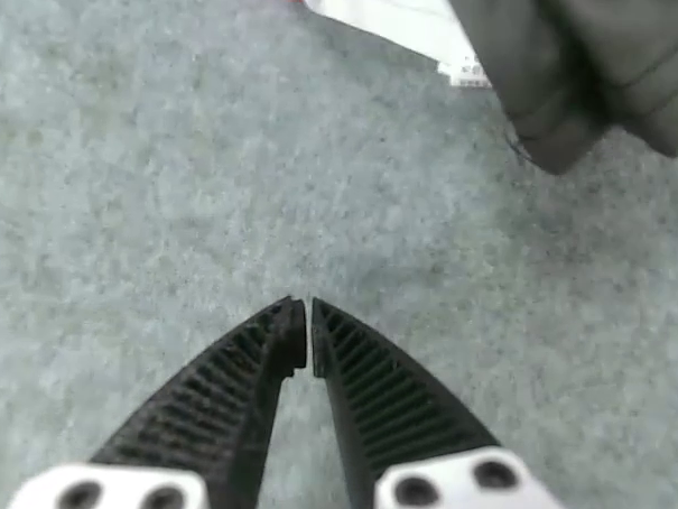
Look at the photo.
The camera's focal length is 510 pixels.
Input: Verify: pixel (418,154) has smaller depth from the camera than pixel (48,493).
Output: no
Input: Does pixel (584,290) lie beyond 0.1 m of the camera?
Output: yes
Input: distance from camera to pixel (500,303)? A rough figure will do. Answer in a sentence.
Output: The distance from the camera to pixel (500,303) is 0.16 m.
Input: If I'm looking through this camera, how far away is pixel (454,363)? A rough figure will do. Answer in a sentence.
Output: The depth of pixel (454,363) is 0.16 m.
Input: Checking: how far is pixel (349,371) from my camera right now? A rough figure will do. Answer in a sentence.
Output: As far as I can tell, pixel (349,371) is 0.11 m from the camera.
